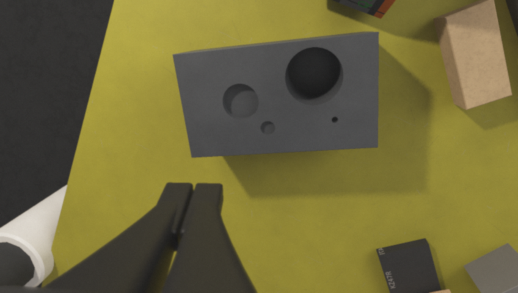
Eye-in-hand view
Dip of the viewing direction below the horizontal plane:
69 degrees
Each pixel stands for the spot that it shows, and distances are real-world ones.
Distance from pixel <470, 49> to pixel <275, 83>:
0.164 metres
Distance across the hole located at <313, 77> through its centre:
0.046 metres
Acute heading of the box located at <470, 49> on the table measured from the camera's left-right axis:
68 degrees
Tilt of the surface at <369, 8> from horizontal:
60 degrees
